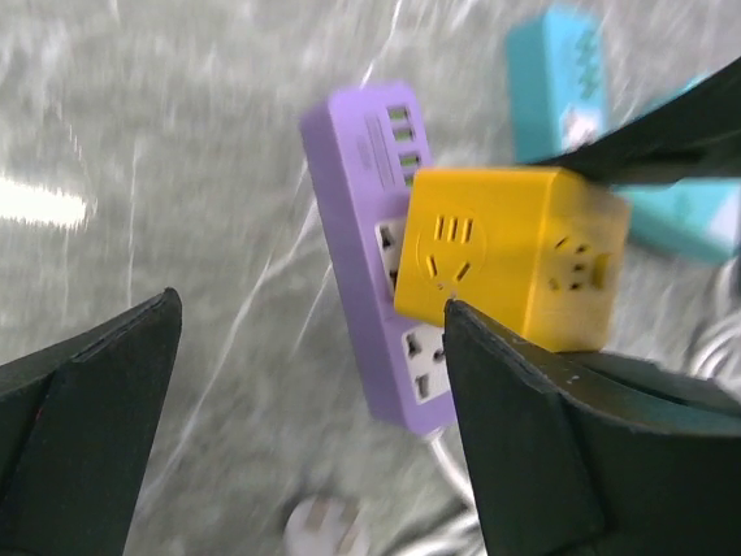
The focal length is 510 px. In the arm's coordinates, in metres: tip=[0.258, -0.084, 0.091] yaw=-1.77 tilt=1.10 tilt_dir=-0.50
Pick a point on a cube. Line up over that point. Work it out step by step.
Cube: at (508, 251)
Spot straight below the gripper: (224, 310)
Gap right in the picture ≈ 0.059 m
Gap up in the picture ≈ 0.018 m
Picture right, in the arm's axes = (cos(yaw), sin(yaw)) = (cos(-1.77), sin(-1.77)) = (-0.198, -0.980)
Picture up, in the arm's axes = (-sin(yaw), cos(yaw)) = (0.980, -0.198)
Move = gap right × picture right + gap up × picture up = 0.059 × (-0.198, -0.980) + 0.018 × (0.980, -0.198) = (0.006, -0.061) m
Target = tip + move = (0.258, -0.084) + (0.006, -0.061) = (0.264, -0.145) m
Length of the move = √(0.006² + (-0.061)²) = 0.061 m
Lined up to begin with (within 0.02 m)? 0.061 ≥ 0.02, so no
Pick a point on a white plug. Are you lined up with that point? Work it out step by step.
White plug: at (326, 529)
Spot straight below the gripper: (224, 310)
Gap right in the picture ≈ 0.044 m
Gap up in the picture ≈ -0.093 m
Picture right, in the arm's axes = (cos(yaw), sin(yaw)) = (cos(-1.77), sin(-1.77)) = (-0.198, -0.980)
Picture up, in the arm's axes = (-sin(yaw), cos(yaw)) = (0.980, -0.198)
Move = gap right × picture right + gap up × picture up = 0.044 × (-0.198, -0.980) + (-0.093) × (0.980, -0.198) = (-0.100, -0.025) m
Target = tip + move = (0.258, -0.084) + (-0.100, -0.025) = (0.158, -0.109) m
Length of the move = √((-0.100)² + (-0.025)²) = 0.103 m
Lined up (within 0.02 m)? 0.103 ≥ 0.02, so no
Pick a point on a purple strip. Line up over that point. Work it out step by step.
Purple strip: at (359, 259)
Spot straight below the gripper: (224, 310)
Gap right in the picture ≈ 0.053 m
Gap up in the picture ≈ 0.023 m
Picture right, in the arm's axes = (cos(yaw), sin(yaw)) = (cos(-1.77), sin(-1.77)) = (-0.198, -0.980)
Picture up, in the arm's axes = (-sin(yaw), cos(yaw)) = (0.980, -0.198)
Move = gap right × picture right + gap up × picture up = 0.053 × (-0.198, -0.980) + 0.023 × (0.980, -0.198) = (0.012, -0.056) m
Target = tip + move = (0.258, -0.084) + (0.012, -0.056) = (0.270, -0.140) m
Length of the move = √(0.012² + (-0.056)²) = 0.057 m
Lined up to begin with (within 0.02 m)? 0.057 ≥ 0.02, so no
